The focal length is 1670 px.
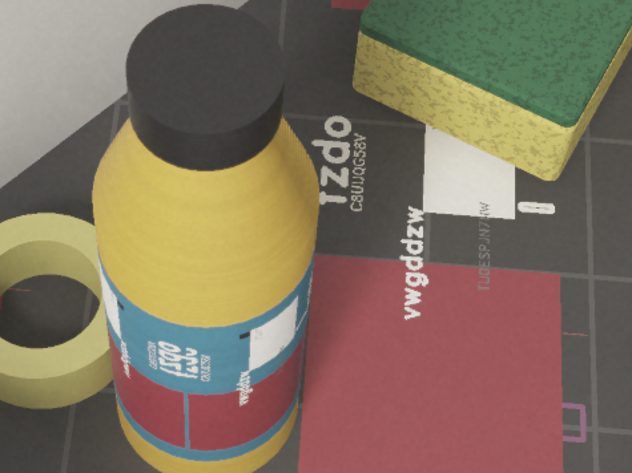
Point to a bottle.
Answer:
(206, 246)

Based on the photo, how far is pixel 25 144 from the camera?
46.6cm

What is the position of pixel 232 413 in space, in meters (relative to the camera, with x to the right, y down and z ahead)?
(-0.020, 0.042, 0.395)

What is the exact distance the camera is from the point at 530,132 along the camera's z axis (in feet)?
1.528

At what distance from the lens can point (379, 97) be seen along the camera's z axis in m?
0.489

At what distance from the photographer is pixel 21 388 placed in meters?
0.429

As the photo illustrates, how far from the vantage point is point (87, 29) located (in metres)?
0.450

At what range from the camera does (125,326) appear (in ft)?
1.213

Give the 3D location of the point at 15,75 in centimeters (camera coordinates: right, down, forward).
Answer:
(-7.9, -4.3, 43.8)

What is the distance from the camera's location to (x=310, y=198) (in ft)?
1.139

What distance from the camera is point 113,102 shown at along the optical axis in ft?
1.603
